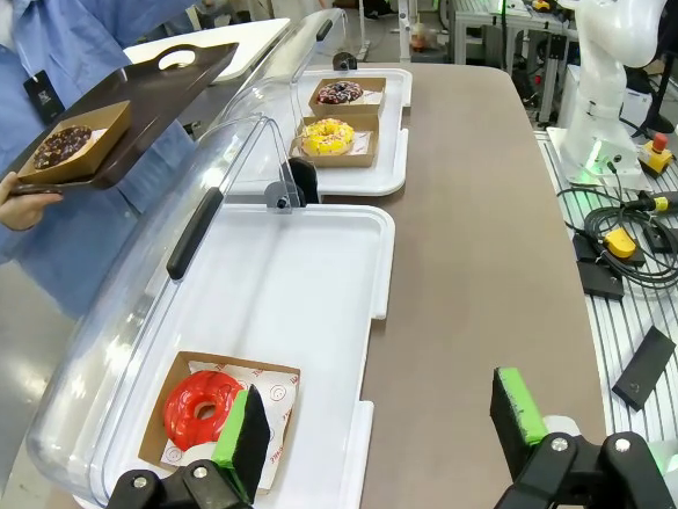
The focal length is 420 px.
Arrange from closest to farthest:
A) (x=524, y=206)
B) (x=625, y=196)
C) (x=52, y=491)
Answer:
(x=52, y=491), (x=524, y=206), (x=625, y=196)

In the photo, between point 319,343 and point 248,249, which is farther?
point 248,249

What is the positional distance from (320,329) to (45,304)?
5.910 ft

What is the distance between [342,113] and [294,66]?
21.9 cm

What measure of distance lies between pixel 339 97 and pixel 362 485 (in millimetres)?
726

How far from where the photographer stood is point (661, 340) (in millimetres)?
613

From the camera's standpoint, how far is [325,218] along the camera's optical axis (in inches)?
22.67

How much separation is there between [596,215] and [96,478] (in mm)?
986

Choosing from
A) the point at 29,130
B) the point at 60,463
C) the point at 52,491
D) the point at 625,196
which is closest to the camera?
the point at 60,463

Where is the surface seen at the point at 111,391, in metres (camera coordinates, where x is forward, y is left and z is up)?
(0.269, 0.169, -0.100)

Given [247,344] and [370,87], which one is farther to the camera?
[370,87]

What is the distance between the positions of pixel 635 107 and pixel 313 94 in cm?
213.7

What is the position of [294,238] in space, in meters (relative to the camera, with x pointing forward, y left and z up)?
(0.563, 0.059, 0.022)

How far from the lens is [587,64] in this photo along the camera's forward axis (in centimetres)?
79.1

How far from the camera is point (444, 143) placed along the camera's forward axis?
767 millimetres

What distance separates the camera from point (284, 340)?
452 millimetres

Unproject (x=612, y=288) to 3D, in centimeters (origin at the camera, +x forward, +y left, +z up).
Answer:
(68.6, -52.3, -6.0)

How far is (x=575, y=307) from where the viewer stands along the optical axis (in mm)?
487

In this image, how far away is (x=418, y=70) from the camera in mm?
1033

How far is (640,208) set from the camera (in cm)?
82.0

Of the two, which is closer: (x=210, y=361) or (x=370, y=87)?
(x=210, y=361)

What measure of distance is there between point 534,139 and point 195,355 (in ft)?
2.451

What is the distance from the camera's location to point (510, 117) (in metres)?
0.852
